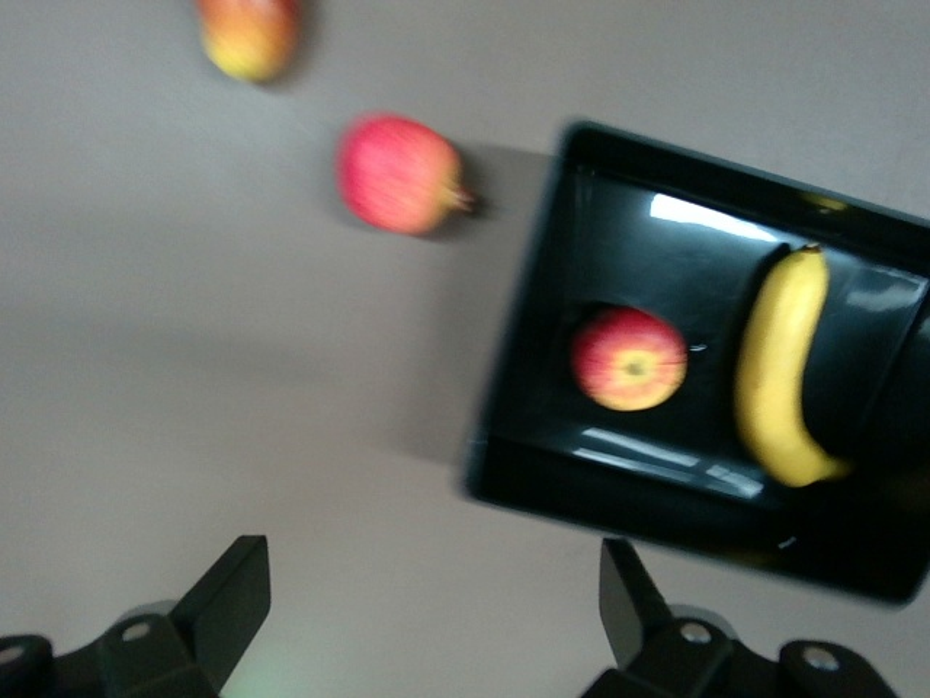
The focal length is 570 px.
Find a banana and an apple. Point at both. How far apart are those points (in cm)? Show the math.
Banana: pixel (792, 294), depth ≈ 39.5 cm
Apple: pixel (628, 352), depth ≈ 37.3 cm
Difference in the image plane ≈ 13.0 cm
Depth difference = 39.5 - 37.3 = 2.2 cm
Total distance = √(difference in the image plane² + depth difference²) = √(13.0² + 2.2²) = 13.2 cm
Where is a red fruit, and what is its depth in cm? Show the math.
Pixel: (250, 35)
Edges: (202, 40), (297, 40)
Apparent size = 297 - 202 = 95 px
Physical size ≈ 6.0 cm
Depth = focal length × physical size / apparent size = 570 × 6.0 / 95 = 36.0 cm
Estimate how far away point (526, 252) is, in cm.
42.7
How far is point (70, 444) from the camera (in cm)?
47.9
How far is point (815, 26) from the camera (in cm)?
38.4
